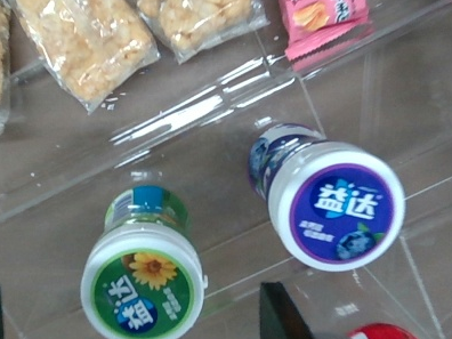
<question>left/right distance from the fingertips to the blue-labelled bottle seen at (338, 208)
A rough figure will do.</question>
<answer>Maybe 8 centimeters to the right.</answer>
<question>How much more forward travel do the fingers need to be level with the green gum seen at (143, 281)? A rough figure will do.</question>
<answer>Something like 3 centimeters.</answer>
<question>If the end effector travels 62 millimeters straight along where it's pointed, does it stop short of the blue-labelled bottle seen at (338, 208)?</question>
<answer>Nope.</answer>
